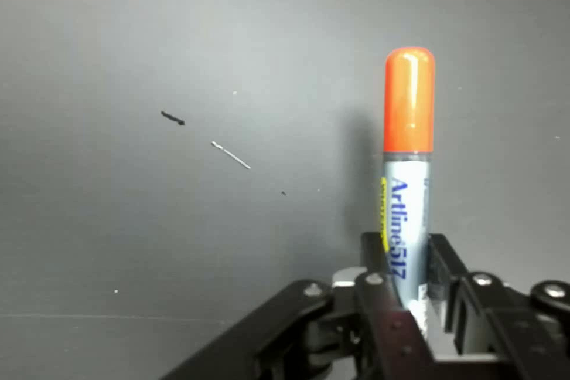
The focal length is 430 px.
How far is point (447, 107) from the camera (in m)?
0.224
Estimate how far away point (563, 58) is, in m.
0.231
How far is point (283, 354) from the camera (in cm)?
10.3
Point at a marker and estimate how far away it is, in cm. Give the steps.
Location: (410, 62)
Edges: (381, 188), (428, 190)
Apparent size = √((428 − 381)² + (190 − 188)²) = 47 px
Actual size ≈ 1.7 cm
Distance = focal length × actual size / apparent size = 430 × 1.7 / 47 = 15.6 cm
